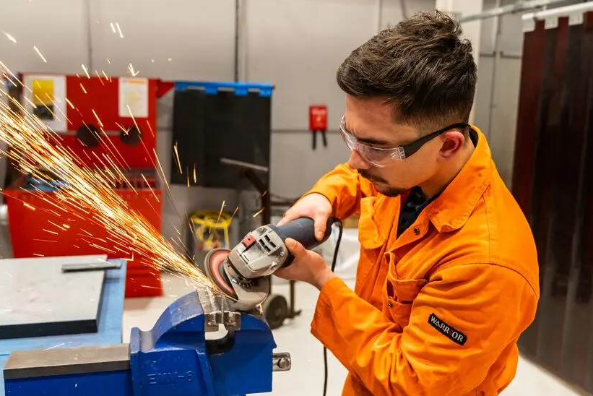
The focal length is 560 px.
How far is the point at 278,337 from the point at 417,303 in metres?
2.72

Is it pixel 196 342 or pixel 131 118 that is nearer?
pixel 196 342

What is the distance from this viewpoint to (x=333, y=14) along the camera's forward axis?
5148mm

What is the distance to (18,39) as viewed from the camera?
445 cm

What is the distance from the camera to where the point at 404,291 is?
1228 millimetres

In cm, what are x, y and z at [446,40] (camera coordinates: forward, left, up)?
(113, -30, 32)

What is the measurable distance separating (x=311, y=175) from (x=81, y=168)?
209 cm

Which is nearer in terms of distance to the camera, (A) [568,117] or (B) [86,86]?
(A) [568,117]

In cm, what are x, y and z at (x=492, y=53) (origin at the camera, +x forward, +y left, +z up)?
(556, -195, 144)

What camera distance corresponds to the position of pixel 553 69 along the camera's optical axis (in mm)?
3350

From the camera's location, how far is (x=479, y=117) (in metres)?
5.59

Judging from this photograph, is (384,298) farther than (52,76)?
No

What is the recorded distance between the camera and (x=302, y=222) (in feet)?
4.59

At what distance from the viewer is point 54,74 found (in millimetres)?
4008

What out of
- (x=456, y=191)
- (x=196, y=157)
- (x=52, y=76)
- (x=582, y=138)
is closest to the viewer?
(x=456, y=191)

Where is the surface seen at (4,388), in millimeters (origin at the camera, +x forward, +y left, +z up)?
(1275, 664, -433)

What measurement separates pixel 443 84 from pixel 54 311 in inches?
52.5

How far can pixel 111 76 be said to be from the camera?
14.5 feet

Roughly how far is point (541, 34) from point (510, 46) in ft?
7.67

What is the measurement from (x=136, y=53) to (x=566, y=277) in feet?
12.1

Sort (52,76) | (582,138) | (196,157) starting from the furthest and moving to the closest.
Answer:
(196,157) > (52,76) > (582,138)

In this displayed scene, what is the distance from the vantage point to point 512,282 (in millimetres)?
1072

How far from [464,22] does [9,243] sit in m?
4.07
